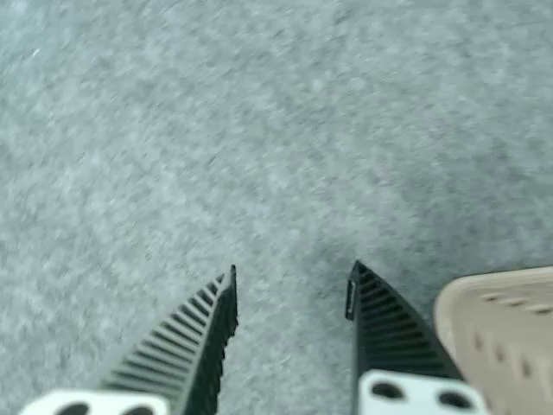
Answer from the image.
> What's the distance between pixel (60, 88) and pixel (357, 205) in centimeters?
13.5 centimetres
> What's the camera depth reading for pixel (60, 88) in centimeters?
16.5 centimetres
> Estimate how far from the lens pixel (547, 100) is. Give it in centimeters.
17.1 centimetres
> What depth would a depth sensor at the camera report for pixel (357, 205) in centimeters?
17.2 centimetres
> What's the camera depth reading for pixel (133, 275) in centimeters?
17.0 centimetres
> Pixel (422, 169) is how far from the camera in centimeters?
17.2 centimetres
